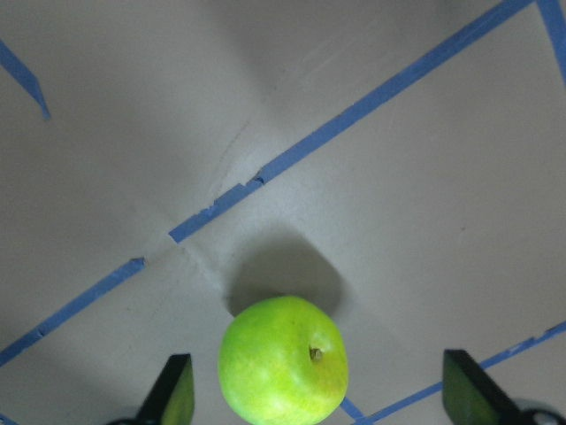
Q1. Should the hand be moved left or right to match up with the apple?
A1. Left.

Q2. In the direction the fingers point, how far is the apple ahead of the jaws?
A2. Approximately 0.071 m.

